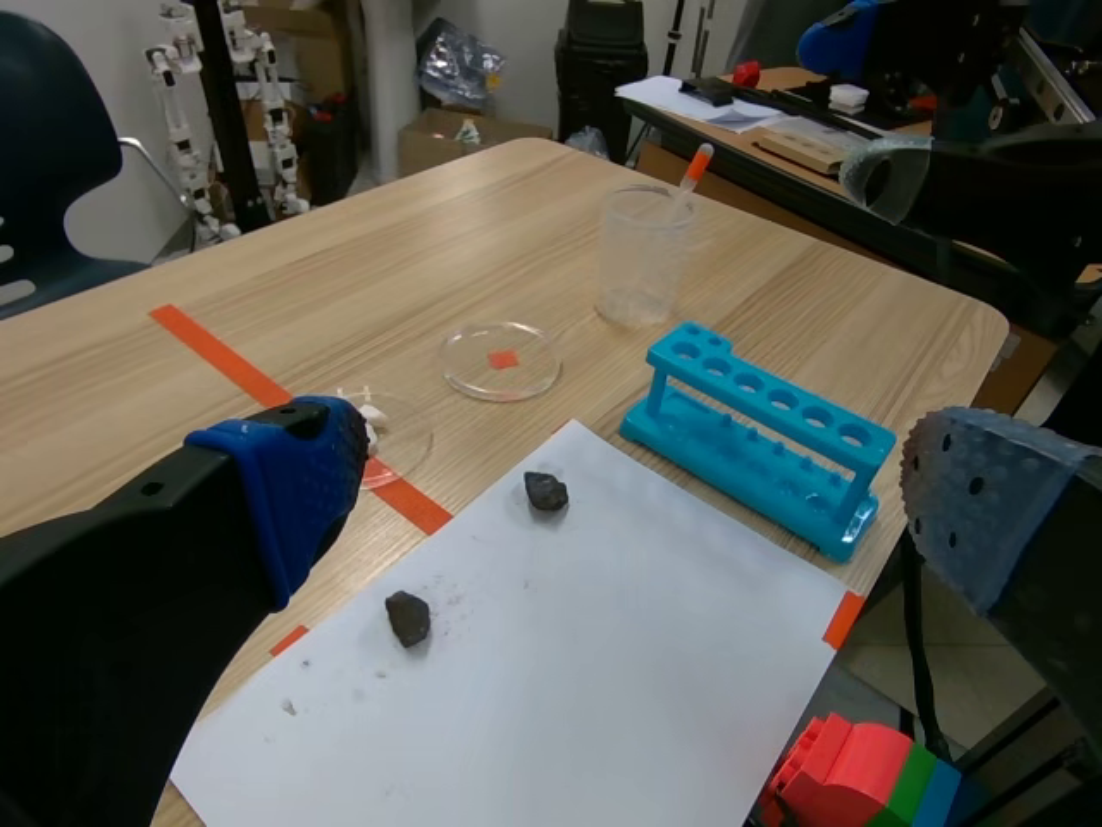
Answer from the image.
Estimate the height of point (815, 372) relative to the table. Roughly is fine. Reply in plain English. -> It's 0 mm up.
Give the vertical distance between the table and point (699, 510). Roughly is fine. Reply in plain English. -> It's 0 mm up.
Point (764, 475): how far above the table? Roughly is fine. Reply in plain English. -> It's 16 mm up.
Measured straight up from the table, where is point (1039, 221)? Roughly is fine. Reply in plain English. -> Its height is 230 mm.
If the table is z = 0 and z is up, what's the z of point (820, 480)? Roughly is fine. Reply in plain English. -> It's 17 mm up.
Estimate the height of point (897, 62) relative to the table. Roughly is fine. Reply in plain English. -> It's 244 mm up.
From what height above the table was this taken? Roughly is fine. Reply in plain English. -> It's 314 mm up.
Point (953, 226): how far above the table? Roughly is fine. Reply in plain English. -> It's 221 mm up.
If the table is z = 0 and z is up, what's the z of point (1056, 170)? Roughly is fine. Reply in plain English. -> Its height is 247 mm.
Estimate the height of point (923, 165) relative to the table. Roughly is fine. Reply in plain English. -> Its height is 239 mm.
